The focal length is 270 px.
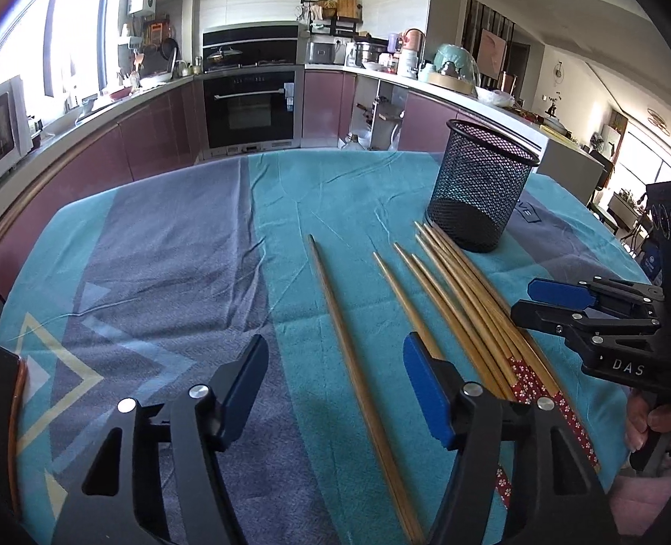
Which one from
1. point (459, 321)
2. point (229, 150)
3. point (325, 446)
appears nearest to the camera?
point (325, 446)

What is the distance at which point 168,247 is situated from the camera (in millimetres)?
185

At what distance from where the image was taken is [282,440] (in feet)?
0.34

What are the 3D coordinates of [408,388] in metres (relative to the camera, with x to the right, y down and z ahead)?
(0.039, 0.062, 0.129)

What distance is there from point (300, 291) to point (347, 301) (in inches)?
1.22

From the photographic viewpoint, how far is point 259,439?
0.340ft

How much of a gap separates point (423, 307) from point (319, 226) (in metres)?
0.11

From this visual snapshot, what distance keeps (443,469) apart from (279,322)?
0.12 m

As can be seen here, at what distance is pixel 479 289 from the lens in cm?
17.7

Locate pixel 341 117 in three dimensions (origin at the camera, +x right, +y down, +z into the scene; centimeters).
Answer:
(5.2, -139.3, 210.4)

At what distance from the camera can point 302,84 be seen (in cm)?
180.4

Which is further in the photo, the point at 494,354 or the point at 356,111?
the point at 356,111

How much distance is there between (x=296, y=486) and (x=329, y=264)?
143 millimetres

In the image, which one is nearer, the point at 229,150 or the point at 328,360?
the point at 328,360

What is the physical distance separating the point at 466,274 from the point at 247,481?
0.20m

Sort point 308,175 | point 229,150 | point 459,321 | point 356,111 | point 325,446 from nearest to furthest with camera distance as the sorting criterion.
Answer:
1. point 325,446
2. point 459,321
3. point 308,175
4. point 356,111
5. point 229,150

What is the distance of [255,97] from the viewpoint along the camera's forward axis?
5.873ft

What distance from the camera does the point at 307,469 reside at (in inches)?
3.77

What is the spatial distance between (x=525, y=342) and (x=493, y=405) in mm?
115

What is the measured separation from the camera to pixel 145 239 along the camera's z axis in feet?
0.62

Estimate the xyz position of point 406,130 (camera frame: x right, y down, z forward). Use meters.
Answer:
(0.375, -0.752, 1.235)

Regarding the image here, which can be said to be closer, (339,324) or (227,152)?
(339,324)

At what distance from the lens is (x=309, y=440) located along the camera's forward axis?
0.11 meters
